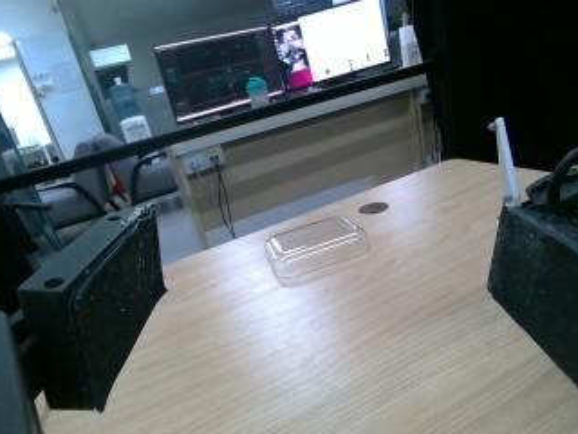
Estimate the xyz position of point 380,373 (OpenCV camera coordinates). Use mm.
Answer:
(75, 129, 324)

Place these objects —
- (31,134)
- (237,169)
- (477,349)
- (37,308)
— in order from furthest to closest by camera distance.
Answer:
(31,134) > (237,169) > (477,349) > (37,308)

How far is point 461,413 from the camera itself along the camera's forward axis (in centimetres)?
27.1

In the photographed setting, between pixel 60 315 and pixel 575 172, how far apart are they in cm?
30.3

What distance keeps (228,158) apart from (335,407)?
1.225 metres

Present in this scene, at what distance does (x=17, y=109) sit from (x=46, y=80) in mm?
432

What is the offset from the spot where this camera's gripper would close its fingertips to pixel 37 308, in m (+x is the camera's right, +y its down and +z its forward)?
(-0.051, 0.008, -0.048)

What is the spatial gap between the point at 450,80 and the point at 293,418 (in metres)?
1.126

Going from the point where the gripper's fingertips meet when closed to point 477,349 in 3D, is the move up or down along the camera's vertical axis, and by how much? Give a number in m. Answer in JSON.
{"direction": "down", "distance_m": 0.101}

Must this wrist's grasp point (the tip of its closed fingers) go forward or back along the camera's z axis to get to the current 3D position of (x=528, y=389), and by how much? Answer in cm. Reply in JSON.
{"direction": "forward", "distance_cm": 16.1}

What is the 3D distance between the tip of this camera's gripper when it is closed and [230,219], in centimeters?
141.6

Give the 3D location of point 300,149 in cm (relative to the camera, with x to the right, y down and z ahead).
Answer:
(4.5, -26.2, 151.9)

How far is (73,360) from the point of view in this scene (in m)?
0.068

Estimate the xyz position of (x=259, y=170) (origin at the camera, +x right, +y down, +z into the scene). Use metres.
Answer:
(-0.114, -0.175, 1.494)

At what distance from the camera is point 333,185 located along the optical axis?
1.605 metres

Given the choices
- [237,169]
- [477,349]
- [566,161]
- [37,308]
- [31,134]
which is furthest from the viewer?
[31,134]

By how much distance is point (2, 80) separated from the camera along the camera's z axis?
371.2 centimetres

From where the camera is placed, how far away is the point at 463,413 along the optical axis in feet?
0.887

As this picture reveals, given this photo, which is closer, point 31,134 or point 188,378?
point 188,378

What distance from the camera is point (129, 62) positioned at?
395.8cm

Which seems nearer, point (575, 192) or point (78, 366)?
point (78, 366)

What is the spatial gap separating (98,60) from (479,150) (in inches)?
155.90

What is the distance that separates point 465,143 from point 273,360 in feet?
3.491

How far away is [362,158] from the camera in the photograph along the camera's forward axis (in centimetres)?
160.8

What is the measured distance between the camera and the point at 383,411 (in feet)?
0.948

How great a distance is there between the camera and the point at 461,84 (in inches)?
45.71

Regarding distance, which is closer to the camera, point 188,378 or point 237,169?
point 188,378
